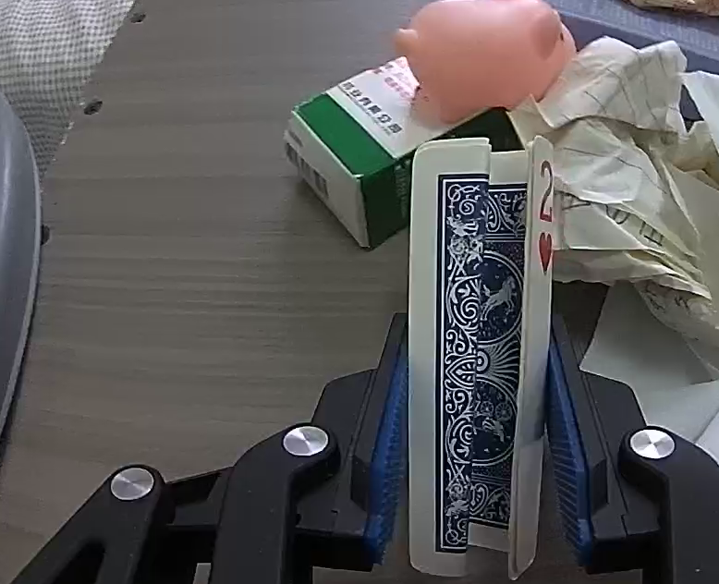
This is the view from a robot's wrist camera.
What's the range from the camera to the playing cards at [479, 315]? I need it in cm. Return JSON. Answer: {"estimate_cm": 10.0}
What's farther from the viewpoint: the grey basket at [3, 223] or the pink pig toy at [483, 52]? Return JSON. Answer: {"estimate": "grey basket"}
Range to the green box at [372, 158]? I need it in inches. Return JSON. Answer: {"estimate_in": 5.5}
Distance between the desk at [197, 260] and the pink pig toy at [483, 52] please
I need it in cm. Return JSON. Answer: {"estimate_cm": 10.0}
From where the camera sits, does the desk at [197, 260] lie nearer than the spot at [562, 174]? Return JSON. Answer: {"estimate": false}
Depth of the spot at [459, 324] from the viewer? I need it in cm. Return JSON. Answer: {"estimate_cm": 10.1}
